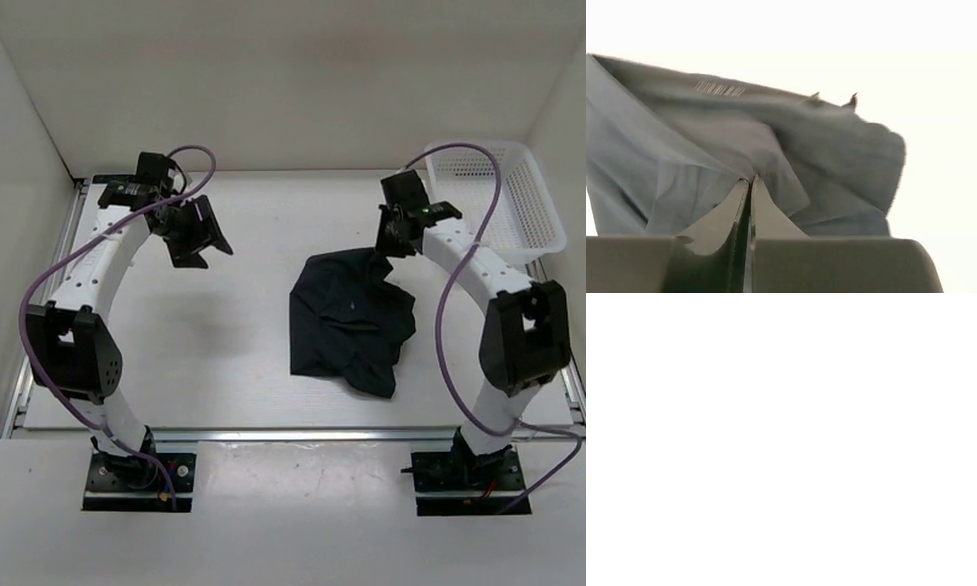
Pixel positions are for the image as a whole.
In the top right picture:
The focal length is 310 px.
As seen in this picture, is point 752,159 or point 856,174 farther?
point 856,174

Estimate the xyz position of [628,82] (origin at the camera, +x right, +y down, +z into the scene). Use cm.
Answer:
(-12.4, -5.2, 24.3)

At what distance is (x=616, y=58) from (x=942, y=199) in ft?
0.98

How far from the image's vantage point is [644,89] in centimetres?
24.2

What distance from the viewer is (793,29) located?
23.9 centimetres

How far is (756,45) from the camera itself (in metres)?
0.24

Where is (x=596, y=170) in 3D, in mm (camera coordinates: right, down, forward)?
(-164, 22, 262)

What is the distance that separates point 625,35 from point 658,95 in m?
0.06

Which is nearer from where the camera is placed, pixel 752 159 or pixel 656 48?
pixel 752 159

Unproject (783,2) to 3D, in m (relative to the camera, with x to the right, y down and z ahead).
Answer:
(0.001, -0.110, 0.234)

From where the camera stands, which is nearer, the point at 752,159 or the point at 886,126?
the point at 752,159

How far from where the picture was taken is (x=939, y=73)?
24.1 centimetres

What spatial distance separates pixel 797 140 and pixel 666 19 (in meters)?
0.14

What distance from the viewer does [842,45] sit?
0.24 m

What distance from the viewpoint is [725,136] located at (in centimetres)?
22.7

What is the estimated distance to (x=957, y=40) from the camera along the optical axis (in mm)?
235

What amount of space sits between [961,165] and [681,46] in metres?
0.25

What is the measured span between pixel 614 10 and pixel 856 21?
194 mm

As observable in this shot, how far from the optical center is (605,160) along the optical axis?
0.26m

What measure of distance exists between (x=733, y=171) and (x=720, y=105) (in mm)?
55

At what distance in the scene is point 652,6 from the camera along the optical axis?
0.788 feet
